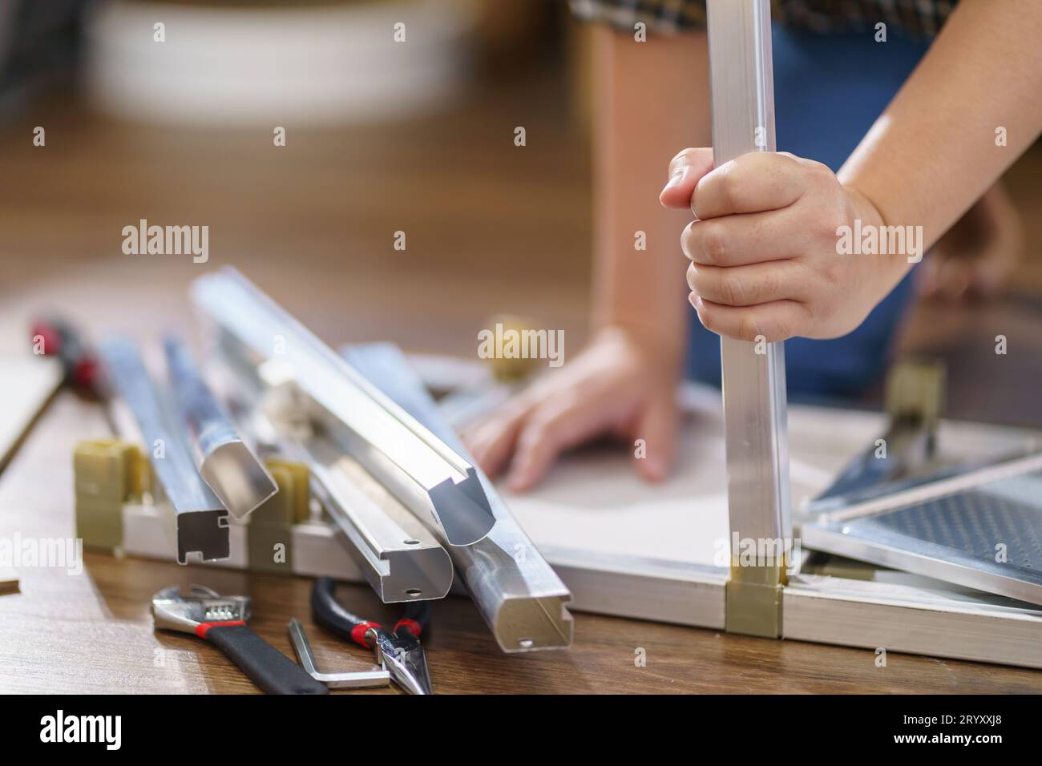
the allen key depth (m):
1.14
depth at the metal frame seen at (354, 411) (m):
1.26
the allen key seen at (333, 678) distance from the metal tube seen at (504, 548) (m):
0.14
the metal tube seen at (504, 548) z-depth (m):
1.16
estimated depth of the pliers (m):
1.18
